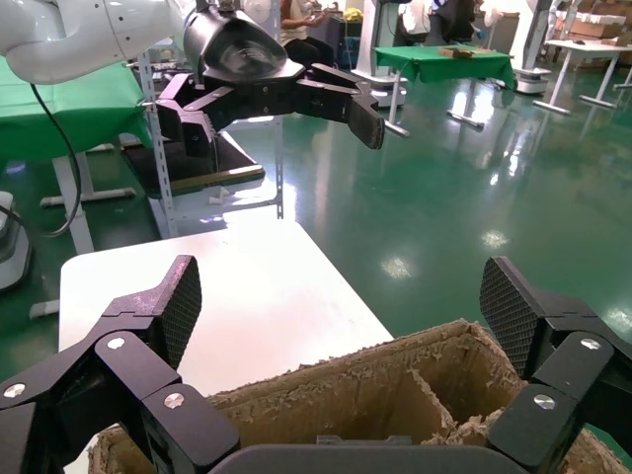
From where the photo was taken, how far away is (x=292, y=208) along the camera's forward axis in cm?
263.0

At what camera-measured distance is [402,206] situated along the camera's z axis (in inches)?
106.86

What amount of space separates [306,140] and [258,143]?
0.467 m

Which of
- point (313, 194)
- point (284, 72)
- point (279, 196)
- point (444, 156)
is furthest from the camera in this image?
point (444, 156)

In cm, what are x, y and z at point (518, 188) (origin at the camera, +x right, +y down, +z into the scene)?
(142.3, -34.3, 302.9)

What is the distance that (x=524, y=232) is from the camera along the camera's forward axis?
2540 mm

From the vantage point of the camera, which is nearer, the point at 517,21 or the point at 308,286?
the point at 308,286

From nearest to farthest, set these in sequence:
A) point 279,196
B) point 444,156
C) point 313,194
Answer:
point 279,196
point 313,194
point 444,156

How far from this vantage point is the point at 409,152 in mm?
3488

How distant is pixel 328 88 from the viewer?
310 millimetres

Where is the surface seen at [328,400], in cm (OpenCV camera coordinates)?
(1.2, 16.2, 42.3)

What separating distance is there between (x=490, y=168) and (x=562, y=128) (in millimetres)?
1455

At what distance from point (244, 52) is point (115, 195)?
7.711 feet

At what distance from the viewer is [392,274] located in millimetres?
2134

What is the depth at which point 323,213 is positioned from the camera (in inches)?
102.49

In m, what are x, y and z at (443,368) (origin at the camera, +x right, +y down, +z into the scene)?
(0.143, 0.148, 0.481)

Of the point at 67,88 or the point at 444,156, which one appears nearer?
the point at 67,88

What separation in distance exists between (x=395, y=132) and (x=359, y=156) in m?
0.666

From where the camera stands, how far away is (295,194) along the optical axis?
280.2 centimetres

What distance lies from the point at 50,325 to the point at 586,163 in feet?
12.538

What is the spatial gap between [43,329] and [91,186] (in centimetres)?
99.8

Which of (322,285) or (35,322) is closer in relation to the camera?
(322,285)

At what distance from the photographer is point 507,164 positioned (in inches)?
133.15
